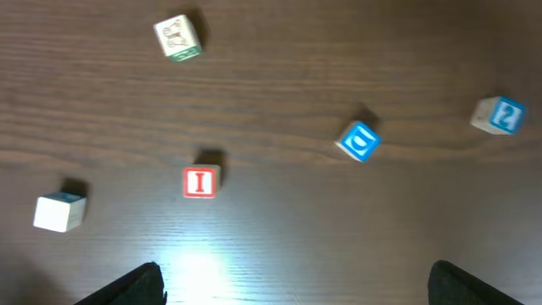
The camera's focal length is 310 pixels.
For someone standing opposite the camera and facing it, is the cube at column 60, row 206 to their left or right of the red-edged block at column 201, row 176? right
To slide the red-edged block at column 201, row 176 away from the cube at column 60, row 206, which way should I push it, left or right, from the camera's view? right
